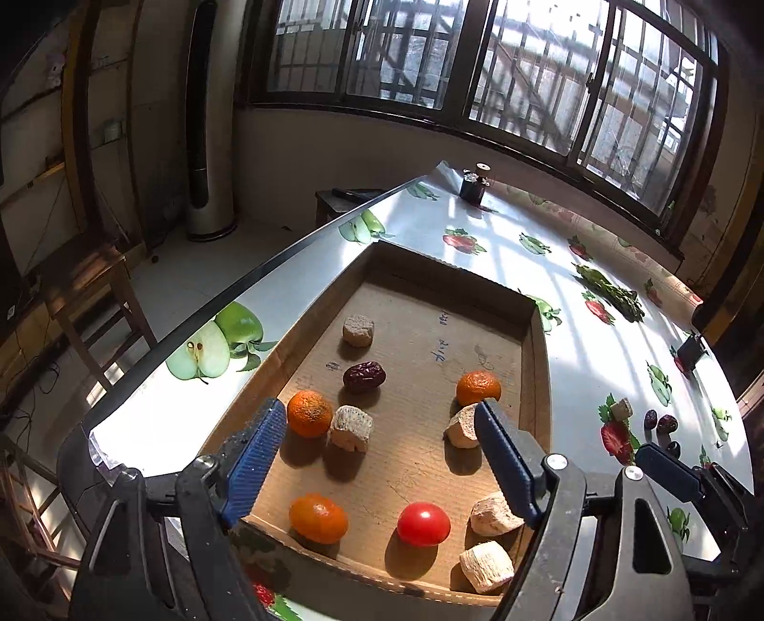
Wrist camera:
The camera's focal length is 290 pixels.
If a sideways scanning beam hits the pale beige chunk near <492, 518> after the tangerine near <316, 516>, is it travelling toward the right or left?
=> right
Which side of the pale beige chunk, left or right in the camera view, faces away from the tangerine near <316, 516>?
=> right
